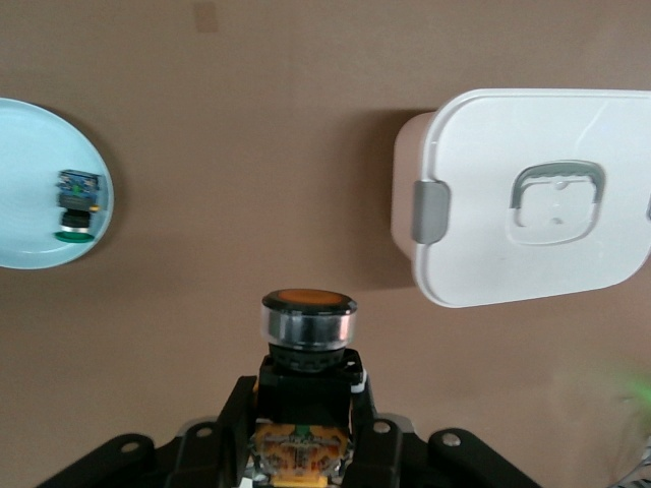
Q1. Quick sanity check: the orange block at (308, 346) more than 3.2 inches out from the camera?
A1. Yep

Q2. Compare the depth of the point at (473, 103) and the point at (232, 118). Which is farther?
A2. The point at (232, 118)

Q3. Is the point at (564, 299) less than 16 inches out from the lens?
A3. Nope

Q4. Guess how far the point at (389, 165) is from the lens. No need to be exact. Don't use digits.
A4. Twenty-one inches

